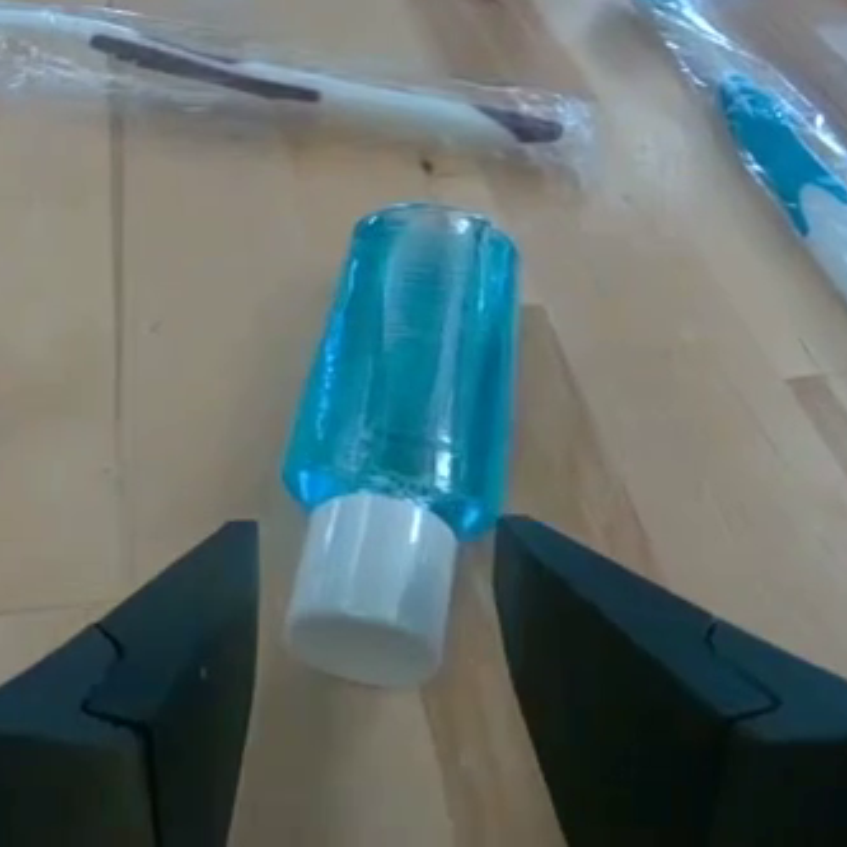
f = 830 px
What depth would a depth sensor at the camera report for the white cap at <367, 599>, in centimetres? About 11.0 cm
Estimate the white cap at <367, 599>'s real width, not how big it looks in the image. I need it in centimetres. About 2.1 cm
